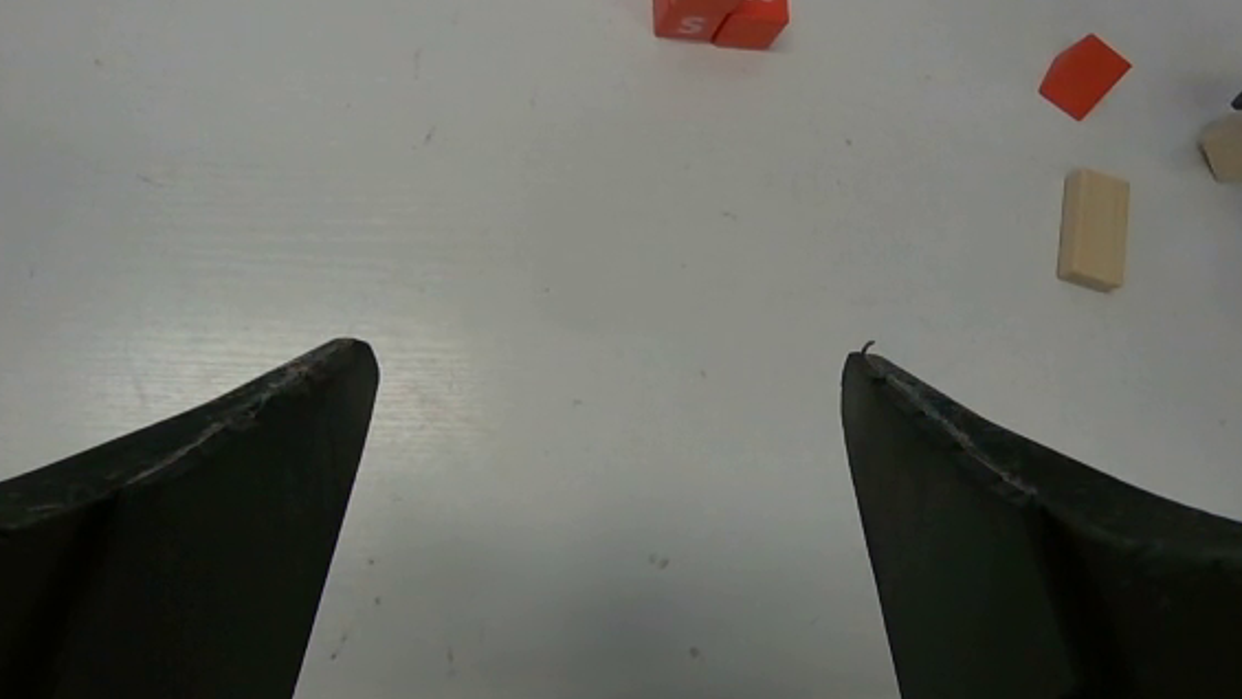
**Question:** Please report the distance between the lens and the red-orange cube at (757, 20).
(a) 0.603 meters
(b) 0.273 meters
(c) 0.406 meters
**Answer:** (c) 0.406 meters

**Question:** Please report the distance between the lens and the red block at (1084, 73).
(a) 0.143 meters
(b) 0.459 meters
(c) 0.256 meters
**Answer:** (b) 0.459 meters

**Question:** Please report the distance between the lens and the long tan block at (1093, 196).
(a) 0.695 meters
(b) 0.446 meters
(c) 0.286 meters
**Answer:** (b) 0.446 meters

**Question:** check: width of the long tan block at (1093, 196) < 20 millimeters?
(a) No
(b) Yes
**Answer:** (a) No

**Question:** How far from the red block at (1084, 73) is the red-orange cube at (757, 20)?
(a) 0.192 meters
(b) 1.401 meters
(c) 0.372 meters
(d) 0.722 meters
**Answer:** (a) 0.192 meters

